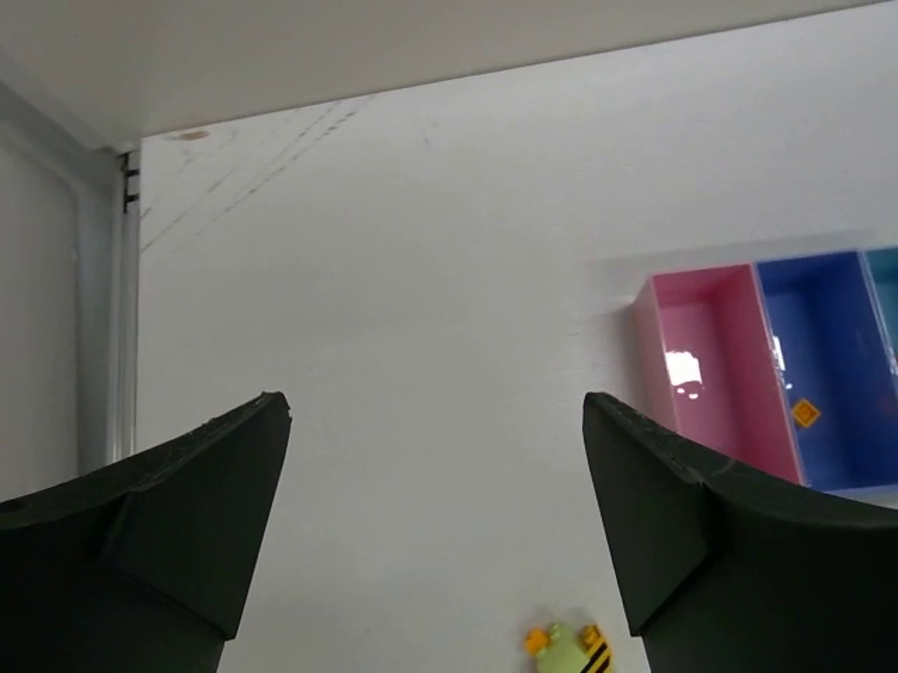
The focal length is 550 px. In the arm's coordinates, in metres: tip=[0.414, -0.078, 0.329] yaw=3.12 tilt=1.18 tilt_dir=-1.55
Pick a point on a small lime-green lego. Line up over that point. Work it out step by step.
Small lime-green lego: at (559, 651)
Spot straight below the gripper: (486, 472)
Error right in the image ≈ 0.050 m
Error up in the image ≈ -0.126 m
Image right, in the arm's axes = (cos(yaw), sin(yaw)) = (cos(3.12), sin(3.12)) = (-1.000, 0.022)
Image up, in the arm's axes = (-sin(yaw), cos(yaw)) = (-0.022, -1.000)
Move = error right · image right + error up · image up = 0.050 · (-1.000, 0.022) + (-0.126) · (-0.022, -1.000) = (-0.047, 0.127) m
New position = tip + move = (0.414, -0.078) + (-0.047, 0.127) = (0.367, 0.049) m
Length of the move = √((-0.047)² + 0.127²) = 0.135 m
Already lined up (within 0.02 m)? 0.135 ≥ 0.02, so no
